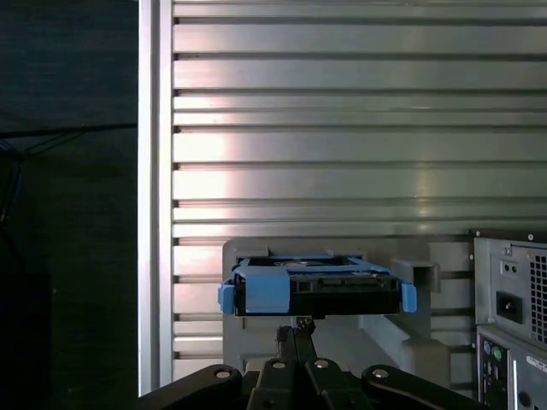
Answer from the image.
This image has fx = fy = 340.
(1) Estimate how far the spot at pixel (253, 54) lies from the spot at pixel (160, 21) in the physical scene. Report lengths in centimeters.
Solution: 11
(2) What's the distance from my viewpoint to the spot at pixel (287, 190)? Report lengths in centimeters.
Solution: 36
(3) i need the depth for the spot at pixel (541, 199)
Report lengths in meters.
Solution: 0.37
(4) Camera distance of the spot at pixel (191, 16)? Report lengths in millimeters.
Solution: 364
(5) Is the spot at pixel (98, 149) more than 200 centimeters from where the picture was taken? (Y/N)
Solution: N.
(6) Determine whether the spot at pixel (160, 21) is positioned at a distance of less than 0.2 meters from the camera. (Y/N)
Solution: N.
